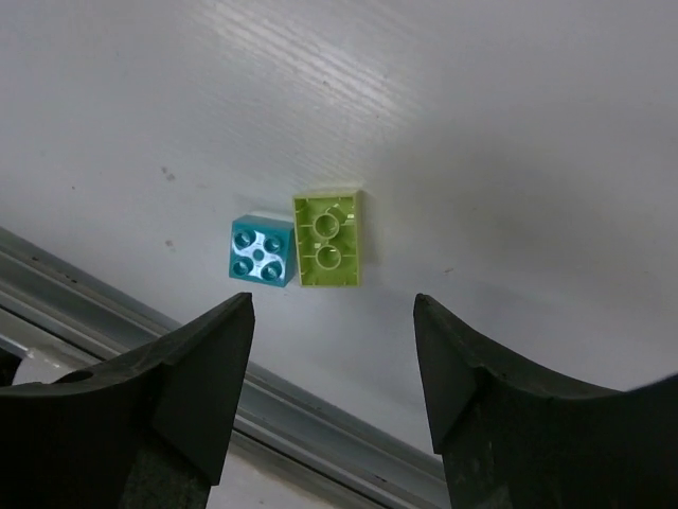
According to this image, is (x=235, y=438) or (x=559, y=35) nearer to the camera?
(x=559, y=35)

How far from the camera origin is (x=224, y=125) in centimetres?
21.9

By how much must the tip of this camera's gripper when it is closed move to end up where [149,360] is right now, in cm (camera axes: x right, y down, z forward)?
(-3.6, 0.4, -6.2)

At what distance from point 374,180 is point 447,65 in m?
0.07

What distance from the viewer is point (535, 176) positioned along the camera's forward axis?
204 mm

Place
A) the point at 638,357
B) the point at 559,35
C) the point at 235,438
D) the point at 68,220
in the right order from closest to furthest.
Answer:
the point at 559,35 < the point at 638,357 < the point at 68,220 < the point at 235,438

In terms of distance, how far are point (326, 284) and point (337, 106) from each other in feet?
0.29

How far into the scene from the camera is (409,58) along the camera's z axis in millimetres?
198

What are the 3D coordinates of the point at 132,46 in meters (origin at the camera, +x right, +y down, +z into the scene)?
(-0.112, -0.107, 0.214)

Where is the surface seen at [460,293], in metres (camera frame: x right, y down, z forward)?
(0.061, 0.023, 0.225)

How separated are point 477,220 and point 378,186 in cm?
5.4

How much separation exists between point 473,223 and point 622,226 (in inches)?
2.85

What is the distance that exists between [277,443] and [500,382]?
0.798ft

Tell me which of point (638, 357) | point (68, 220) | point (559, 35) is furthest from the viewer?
point (68, 220)

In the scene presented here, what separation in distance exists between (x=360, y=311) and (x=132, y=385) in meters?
0.17

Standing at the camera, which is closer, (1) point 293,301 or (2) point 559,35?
(2) point 559,35

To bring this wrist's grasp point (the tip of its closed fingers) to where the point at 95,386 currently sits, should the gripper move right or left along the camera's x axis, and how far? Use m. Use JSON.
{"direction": "left", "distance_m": 0.035}

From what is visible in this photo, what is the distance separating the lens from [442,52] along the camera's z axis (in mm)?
195

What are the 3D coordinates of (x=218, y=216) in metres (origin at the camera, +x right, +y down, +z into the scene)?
(-0.073, -0.019, 0.233)

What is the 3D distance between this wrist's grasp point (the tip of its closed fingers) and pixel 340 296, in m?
0.09

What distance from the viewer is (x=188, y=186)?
0.756 ft

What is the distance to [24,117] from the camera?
0.766 ft

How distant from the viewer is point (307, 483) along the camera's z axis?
276mm

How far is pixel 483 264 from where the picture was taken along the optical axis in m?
0.22

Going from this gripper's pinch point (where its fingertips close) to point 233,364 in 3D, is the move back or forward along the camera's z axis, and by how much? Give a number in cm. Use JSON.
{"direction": "back", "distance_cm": 2.5}

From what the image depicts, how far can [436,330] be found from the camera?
0.11m

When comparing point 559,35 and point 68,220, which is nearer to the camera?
point 559,35
